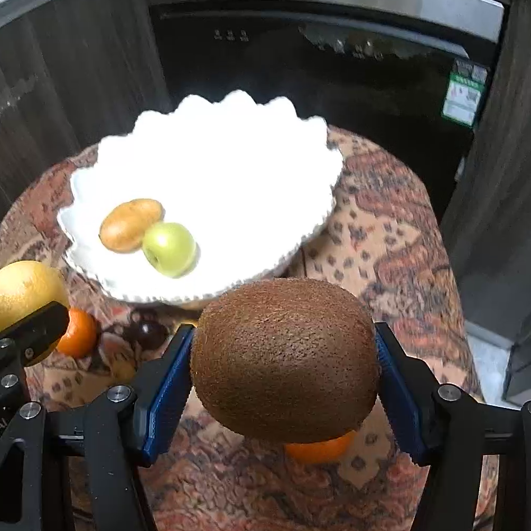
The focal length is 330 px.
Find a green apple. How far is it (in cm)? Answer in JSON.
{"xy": [168, 249], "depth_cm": 26.7}
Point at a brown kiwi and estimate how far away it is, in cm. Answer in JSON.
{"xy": [285, 360], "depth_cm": 7.9}
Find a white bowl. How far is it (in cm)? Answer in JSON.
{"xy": [225, 164], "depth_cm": 37.7}
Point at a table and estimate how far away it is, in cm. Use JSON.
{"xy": [384, 249], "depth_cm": 30.3}
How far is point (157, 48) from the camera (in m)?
0.539
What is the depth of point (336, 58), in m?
0.395
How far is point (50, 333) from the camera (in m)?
0.125
